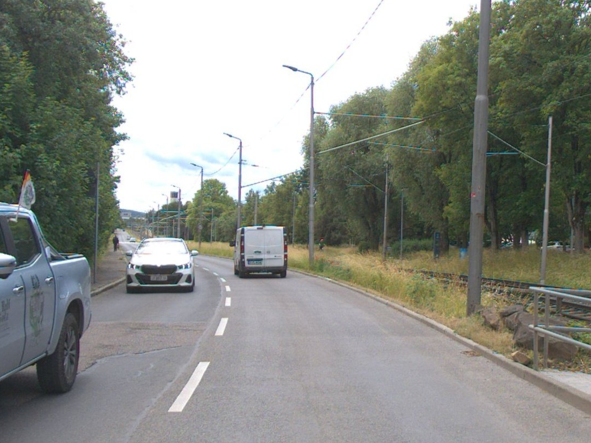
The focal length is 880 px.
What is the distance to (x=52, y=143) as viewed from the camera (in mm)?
23390

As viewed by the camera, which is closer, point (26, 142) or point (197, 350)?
point (197, 350)

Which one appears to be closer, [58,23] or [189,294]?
[189,294]

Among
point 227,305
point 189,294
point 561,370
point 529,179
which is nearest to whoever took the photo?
point 561,370

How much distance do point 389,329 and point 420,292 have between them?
228 inches

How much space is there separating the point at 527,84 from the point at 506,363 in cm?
3769

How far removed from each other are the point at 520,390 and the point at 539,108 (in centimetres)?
3955

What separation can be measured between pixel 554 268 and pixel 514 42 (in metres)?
12.2

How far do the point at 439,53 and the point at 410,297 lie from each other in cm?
4167

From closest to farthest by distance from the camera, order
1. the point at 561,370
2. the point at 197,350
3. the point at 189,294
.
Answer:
the point at 561,370, the point at 197,350, the point at 189,294

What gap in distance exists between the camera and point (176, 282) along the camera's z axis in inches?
1008

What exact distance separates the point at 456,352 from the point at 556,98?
34.8 meters

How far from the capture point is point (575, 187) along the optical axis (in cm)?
4585

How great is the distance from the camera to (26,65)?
2364 centimetres

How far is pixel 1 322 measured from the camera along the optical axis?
21.8 ft

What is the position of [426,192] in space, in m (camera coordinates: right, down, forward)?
(11.12, -2.32, 73.96)

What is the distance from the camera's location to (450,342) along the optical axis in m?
12.5

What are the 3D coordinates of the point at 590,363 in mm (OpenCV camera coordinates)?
(3542, 1623, 10281)

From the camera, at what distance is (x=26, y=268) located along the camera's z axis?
22.7 ft

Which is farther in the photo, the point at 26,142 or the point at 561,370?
the point at 26,142

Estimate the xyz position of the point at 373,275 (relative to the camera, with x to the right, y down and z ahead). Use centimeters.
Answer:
(235, 155, 2631)

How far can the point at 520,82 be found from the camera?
5046cm

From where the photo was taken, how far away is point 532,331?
1060cm
